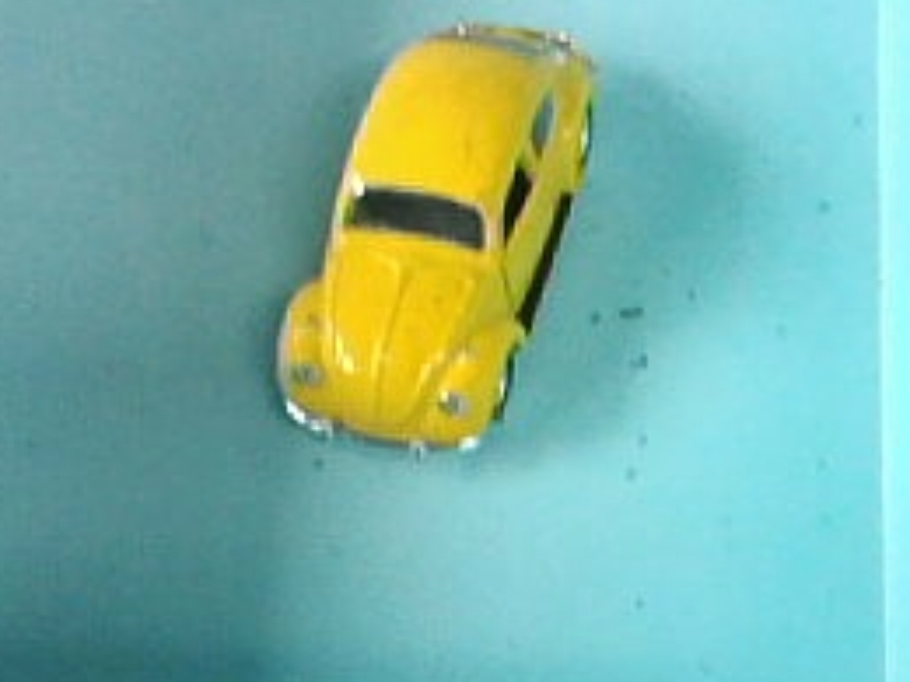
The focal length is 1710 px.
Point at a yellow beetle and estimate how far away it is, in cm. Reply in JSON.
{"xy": [463, 176], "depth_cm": 34.0}
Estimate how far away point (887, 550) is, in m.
0.341
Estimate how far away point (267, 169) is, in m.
0.396
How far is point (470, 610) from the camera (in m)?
0.339
